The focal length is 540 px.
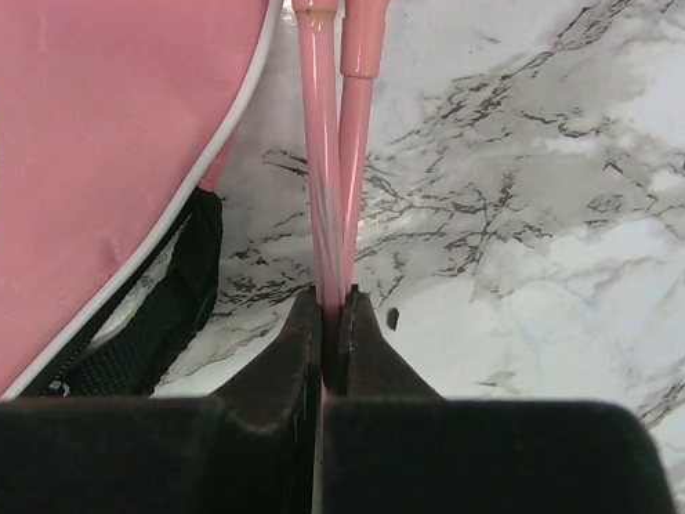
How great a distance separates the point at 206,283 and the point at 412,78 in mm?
82

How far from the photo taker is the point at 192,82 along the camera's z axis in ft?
0.42

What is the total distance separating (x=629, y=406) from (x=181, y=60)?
209 mm

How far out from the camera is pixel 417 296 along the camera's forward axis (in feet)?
0.58

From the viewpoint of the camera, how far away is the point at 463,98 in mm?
158

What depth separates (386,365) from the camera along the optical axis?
94 millimetres

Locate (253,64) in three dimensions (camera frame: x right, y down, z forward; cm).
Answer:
(-2.2, -4.7, 13.2)

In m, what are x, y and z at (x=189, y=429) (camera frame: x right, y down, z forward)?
(-0.010, 0.011, 0.036)

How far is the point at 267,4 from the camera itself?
129mm

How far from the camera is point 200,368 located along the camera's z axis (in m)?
0.17

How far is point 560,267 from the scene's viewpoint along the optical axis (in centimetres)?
18.7

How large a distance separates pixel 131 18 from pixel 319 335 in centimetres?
8.2

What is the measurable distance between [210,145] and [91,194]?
0.096 ft

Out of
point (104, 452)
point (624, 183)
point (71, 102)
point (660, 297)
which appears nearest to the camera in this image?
point (104, 452)

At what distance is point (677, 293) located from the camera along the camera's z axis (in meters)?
0.20

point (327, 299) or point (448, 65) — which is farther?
point (448, 65)

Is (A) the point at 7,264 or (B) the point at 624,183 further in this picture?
(B) the point at 624,183

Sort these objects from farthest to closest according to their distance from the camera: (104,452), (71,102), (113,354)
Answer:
(113,354) > (71,102) > (104,452)

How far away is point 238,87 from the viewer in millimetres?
132

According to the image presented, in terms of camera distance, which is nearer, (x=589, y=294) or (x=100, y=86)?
(x=100, y=86)

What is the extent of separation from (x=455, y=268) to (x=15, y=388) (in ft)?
0.42

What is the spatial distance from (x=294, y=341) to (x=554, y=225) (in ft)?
0.37

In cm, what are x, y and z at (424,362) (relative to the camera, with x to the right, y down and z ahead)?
(2.8, 3.6, 18.7)
